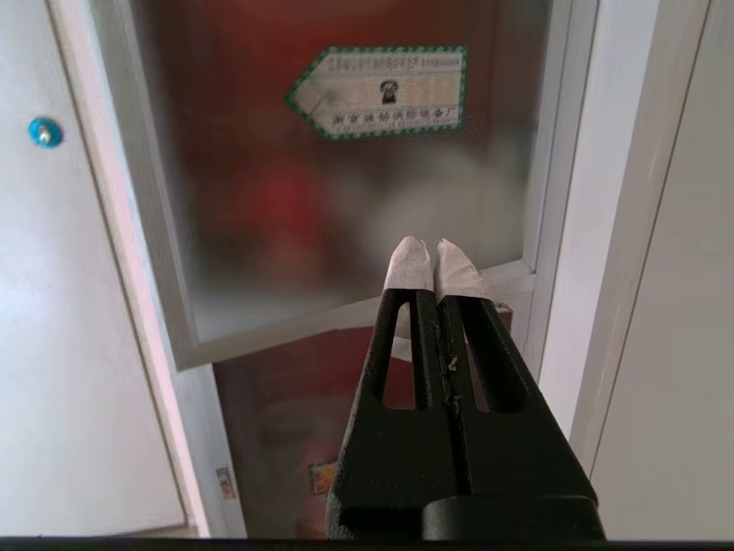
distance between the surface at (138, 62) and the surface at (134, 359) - 30.3 inches
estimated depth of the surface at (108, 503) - 49.9 inches
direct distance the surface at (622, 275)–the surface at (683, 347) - 5.2 inches
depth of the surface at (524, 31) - 26.7 inches
